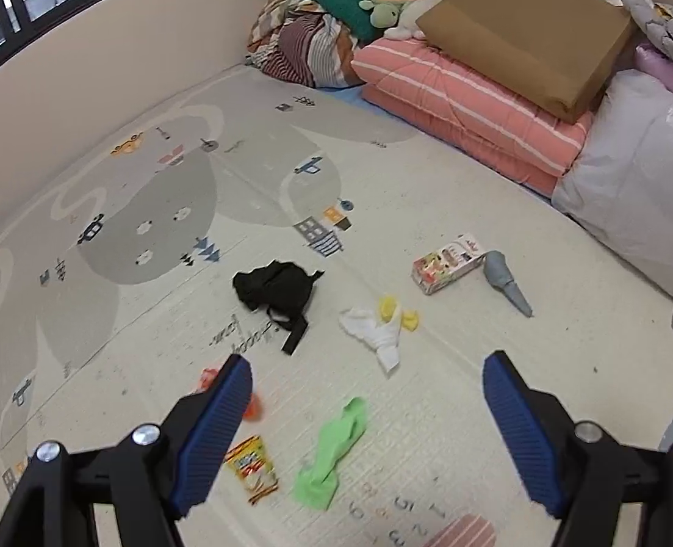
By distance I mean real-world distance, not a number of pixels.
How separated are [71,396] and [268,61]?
1104 millimetres

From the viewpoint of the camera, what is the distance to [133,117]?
1.121m

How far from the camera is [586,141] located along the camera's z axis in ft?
1.801

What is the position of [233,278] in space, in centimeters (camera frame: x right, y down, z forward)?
(-17.9, 0.8, 63.6)

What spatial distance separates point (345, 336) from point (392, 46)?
0.686 meters

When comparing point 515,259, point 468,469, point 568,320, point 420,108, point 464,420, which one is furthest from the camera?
point 420,108

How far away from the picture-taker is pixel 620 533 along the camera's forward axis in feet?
1.023

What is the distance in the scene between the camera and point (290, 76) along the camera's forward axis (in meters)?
1.054

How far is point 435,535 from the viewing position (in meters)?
0.382

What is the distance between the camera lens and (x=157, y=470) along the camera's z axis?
0.232 feet

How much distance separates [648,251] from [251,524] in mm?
766

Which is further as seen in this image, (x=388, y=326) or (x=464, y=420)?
(x=388, y=326)

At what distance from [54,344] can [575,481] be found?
84.4 cm

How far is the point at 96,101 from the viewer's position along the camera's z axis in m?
0.991

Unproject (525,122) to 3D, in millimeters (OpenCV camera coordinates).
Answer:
(349, -283, 598)

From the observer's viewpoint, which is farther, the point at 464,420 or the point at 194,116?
the point at 194,116

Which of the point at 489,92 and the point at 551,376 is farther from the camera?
the point at 489,92

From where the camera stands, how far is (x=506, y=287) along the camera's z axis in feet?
1.817

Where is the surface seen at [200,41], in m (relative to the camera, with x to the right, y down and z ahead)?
(-0.507, -0.821, 1.097)

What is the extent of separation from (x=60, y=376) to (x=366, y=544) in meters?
0.609

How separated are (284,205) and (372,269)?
0.764ft

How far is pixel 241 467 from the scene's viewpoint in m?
0.446

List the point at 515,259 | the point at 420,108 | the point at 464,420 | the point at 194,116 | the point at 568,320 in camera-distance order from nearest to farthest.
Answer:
the point at 464,420 → the point at 568,320 → the point at 515,259 → the point at 420,108 → the point at 194,116
